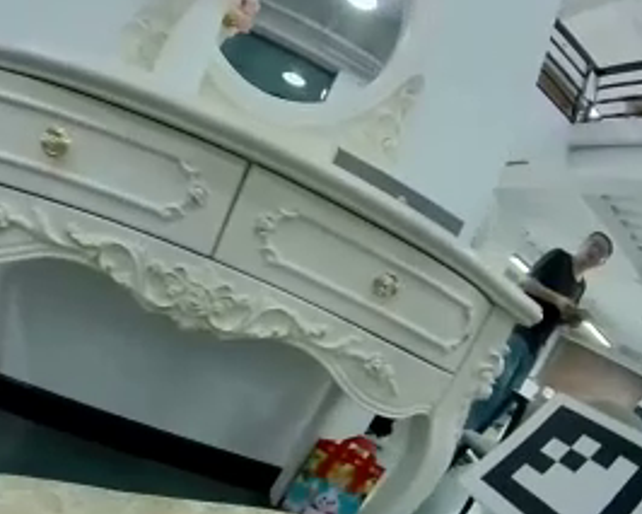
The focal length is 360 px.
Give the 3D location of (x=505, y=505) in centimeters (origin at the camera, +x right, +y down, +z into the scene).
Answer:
(7.1, 8.1, 10.8)

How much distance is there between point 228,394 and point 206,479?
0.276 metres

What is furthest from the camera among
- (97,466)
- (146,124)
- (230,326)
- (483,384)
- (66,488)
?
(97,466)

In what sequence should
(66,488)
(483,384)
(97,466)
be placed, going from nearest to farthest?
(66,488)
(483,384)
(97,466)

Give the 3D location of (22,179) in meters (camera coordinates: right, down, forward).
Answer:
(-0.305, -0.105, 0.317)

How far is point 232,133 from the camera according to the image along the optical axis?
0.393 metres

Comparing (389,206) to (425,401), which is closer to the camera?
(389,206)

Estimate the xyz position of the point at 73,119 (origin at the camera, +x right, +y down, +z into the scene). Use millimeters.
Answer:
(-245, -163, 335)

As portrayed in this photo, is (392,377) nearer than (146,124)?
No

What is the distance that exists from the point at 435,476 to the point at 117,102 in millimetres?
685

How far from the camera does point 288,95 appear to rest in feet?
2.765

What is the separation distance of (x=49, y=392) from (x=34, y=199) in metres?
0.651

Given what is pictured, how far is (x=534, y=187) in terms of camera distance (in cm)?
353.6

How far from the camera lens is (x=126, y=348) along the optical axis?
0.762m

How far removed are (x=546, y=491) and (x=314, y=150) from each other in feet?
2.571

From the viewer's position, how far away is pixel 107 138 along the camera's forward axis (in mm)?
355

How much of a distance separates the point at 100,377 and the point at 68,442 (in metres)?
0.203

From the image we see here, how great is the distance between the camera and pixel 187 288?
400 millimetres

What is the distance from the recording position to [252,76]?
814 millimetres

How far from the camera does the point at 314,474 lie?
752 millimetres

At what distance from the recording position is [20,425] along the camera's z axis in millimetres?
628

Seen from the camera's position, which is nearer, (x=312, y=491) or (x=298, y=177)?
(x=298, y=177)

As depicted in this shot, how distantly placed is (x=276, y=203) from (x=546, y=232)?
16.716 ft
